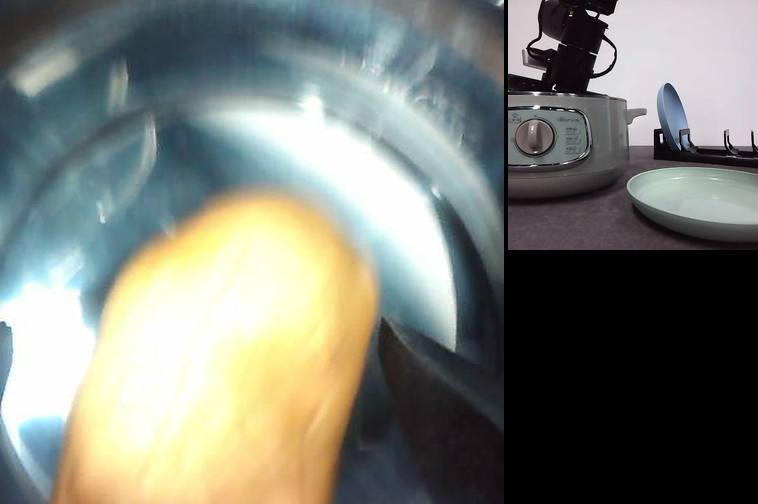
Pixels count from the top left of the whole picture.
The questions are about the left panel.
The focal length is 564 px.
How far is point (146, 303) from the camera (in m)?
0.088
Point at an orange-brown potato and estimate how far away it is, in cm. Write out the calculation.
Location: (218, 360)
Opposite edges: (99, 332), (355, 394)
Apparent size = sqrt((355 - 99)**2 + (394 - 332)**2) = 263 px
Real size ~ 4.1 cm
Depth = focal length * real size / apparent size = 564 * 4.1 / 263 = 8.8 cm
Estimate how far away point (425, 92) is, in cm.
14.0
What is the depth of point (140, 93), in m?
0.156
